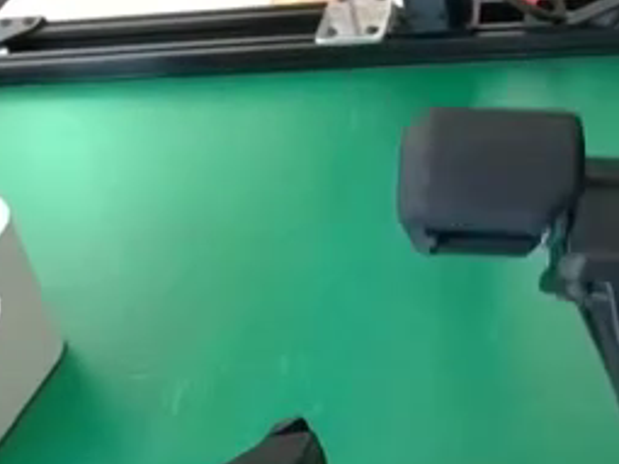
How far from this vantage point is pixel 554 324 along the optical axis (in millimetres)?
361

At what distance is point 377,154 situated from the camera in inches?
19.48

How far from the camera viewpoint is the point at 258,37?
2.021 feet

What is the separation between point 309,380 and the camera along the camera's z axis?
14.54 inches

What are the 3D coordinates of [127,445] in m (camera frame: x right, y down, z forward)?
(-0.081, 0.097, 0.363)

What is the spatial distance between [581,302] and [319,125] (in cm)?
37.8

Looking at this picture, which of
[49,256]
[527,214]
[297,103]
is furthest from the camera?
[297,103]

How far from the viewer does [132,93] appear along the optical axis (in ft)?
2.004

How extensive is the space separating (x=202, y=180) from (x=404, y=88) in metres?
0.151

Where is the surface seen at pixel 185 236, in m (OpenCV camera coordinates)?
(-0.069, 0.004, 0.471)

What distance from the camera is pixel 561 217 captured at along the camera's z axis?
16.8 centimetres

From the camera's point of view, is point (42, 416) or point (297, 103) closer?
point (42, 416)

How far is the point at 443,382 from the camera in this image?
35.0 centimetres

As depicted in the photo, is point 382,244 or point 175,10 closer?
point 382,244

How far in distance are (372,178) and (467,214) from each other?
31.5 centimetres

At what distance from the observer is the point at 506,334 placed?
0.364m

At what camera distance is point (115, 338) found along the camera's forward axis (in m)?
0.418

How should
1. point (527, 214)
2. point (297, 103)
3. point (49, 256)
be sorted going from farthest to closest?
point (297, 103) → point (49, 256) → point (527, 214)

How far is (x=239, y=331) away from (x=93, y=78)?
312mm

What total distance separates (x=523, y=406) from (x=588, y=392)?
0.030 metres

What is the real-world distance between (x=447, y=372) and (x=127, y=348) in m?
0.164

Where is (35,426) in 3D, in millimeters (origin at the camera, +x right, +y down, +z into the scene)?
(-127, 92, 384)

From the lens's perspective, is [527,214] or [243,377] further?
[243,377]
